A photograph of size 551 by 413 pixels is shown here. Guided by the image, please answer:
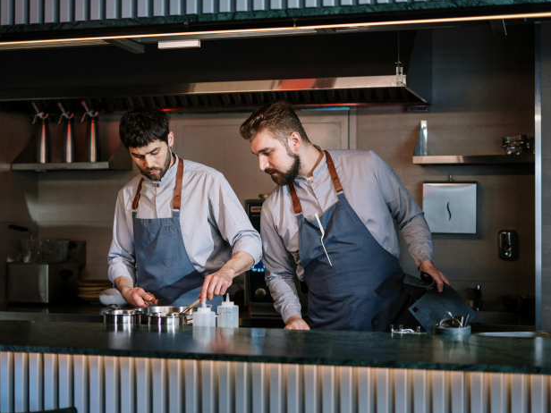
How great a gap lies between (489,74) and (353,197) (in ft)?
6.36

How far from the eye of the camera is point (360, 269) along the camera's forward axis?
241cm

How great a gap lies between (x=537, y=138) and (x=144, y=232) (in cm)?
219

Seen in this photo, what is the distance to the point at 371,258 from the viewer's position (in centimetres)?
243

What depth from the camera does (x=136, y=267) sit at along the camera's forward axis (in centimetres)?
267

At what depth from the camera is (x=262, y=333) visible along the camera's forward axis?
1.79 m

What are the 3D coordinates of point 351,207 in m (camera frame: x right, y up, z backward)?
(0.33, -0.01, -2.47)

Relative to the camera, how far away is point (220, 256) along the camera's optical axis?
2.58 meters

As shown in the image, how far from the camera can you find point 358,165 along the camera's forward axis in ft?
8.28

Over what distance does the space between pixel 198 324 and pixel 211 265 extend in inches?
25.9

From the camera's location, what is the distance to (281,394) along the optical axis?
1.51m

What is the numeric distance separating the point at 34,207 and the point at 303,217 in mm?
2955

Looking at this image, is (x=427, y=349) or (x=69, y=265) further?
(x=69, y=265)

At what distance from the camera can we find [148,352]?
1.51m

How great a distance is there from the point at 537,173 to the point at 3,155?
3.64m

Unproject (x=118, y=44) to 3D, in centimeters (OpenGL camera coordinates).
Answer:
(-54, 55, -197)

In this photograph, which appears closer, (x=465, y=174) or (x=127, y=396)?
(x=127, y=396)

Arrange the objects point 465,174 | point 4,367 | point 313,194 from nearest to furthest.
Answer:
point 4,367
point 313,194
point 465,174

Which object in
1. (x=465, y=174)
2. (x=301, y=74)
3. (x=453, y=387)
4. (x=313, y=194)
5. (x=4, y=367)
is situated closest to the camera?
(x=453, y=387)

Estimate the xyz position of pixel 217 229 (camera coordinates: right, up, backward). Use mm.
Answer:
(-260, -103, -2589)

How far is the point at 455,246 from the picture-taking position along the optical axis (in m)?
3.91

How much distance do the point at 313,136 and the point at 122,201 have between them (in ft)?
5.96

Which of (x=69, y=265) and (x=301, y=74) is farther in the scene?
(x=69, y=265)
